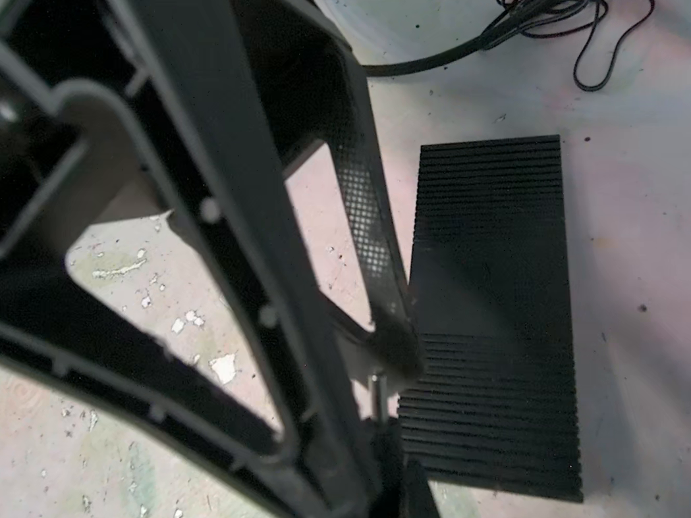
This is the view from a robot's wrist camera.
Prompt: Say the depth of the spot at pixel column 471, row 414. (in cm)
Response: 16.6

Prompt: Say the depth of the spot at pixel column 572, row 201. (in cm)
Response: 20.9

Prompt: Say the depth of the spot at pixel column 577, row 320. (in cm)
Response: 18.9

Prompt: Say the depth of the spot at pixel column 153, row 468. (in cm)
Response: 23.4

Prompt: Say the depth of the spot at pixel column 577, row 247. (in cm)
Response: 20.1

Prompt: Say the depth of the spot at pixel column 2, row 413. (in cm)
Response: 28.4

